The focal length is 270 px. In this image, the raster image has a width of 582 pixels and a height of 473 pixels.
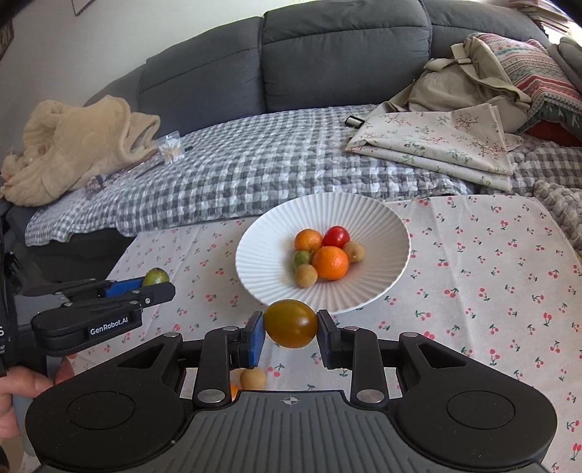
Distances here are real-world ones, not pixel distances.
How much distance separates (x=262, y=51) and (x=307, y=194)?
2.382ft

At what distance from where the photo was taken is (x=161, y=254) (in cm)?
46.7

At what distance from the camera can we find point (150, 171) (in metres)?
0.69

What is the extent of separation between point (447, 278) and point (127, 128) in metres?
1.15

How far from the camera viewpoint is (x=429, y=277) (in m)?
0.30

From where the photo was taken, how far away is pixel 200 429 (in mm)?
45

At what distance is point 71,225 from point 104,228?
0.850 ft

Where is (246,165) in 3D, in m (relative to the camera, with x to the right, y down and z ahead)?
(-0.089, -0.168, 0.506)

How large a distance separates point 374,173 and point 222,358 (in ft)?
1.35

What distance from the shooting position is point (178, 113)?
0.91m

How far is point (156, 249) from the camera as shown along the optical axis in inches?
19.07

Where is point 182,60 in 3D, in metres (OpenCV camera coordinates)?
(-0.451, -0.789, 0.848)

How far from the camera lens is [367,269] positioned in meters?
0.31

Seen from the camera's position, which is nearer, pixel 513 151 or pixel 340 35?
pixel 513 151

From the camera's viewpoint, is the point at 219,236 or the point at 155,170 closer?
the point at 219,236

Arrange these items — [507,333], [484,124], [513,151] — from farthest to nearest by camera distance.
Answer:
[484,124], [513,151], [507,333]

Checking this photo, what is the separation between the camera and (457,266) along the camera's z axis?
29.4 centimetres

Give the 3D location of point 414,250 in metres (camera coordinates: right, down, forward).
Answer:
(0.163, -0.001, 0.334)

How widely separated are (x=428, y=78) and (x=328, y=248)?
0.62 m

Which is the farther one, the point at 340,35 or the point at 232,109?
the point at 232,109

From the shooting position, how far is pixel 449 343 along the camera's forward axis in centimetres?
23.1

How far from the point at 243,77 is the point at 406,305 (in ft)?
3.01

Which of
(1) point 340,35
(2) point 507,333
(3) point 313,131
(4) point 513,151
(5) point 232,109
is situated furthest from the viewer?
(5) point 232,109
